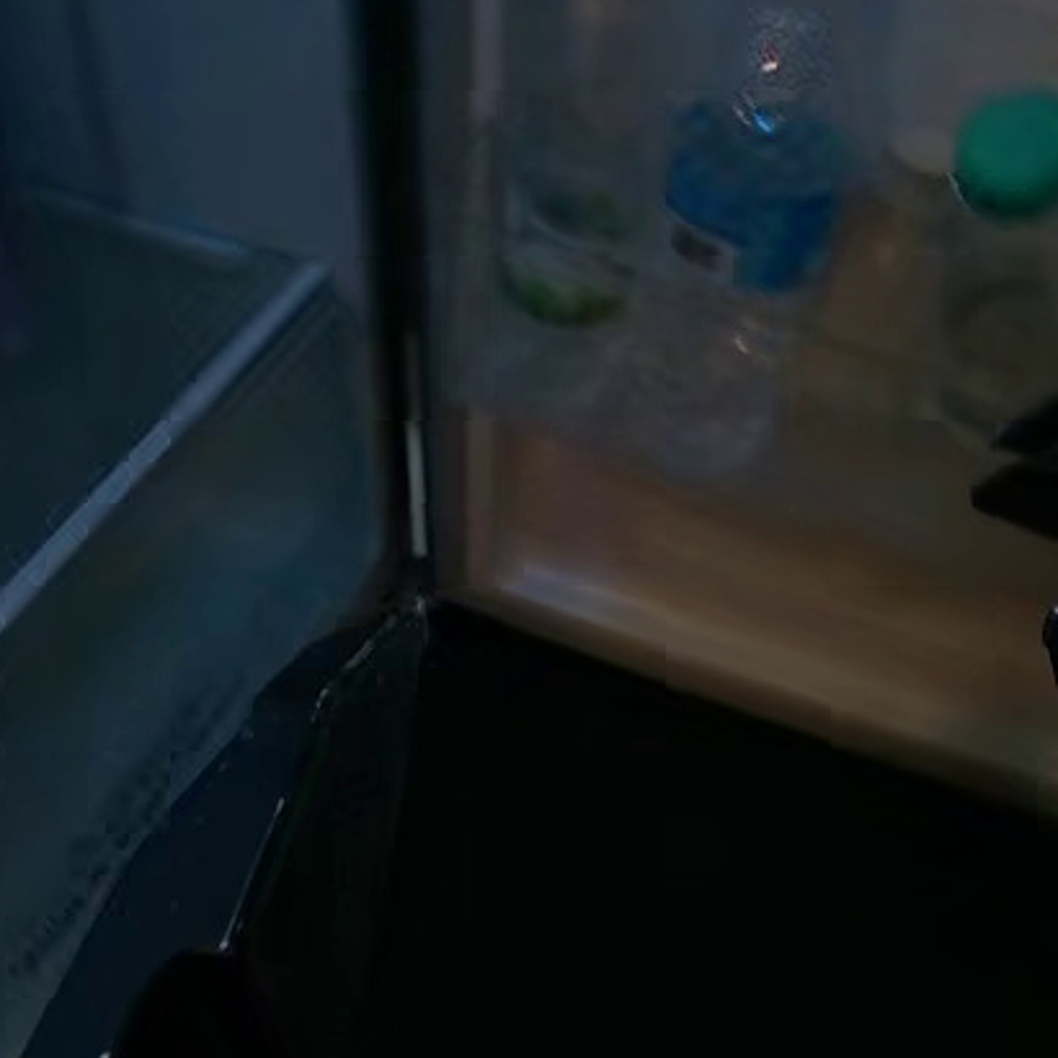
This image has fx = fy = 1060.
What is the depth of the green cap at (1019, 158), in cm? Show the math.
Actual size: about 3.1 cm
Edges: (1019, 94), (1019, 218)
Size in the image = 218 - 94 = 124 px
Depth = focal length * actual size / size in the image = 1060 * 3.1 / 124 = 26.5 cm
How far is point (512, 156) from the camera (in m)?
0.380
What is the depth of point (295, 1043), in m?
0.073
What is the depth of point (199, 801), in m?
0.076
